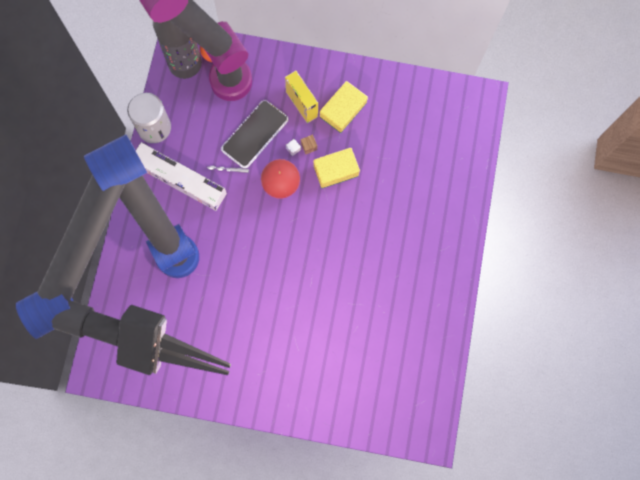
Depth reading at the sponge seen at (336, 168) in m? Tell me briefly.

The depth is 1.71 m.

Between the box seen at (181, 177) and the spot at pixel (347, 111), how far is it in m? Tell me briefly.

Around 0.39 m, point to point.

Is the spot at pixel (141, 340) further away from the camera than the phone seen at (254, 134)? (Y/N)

N.

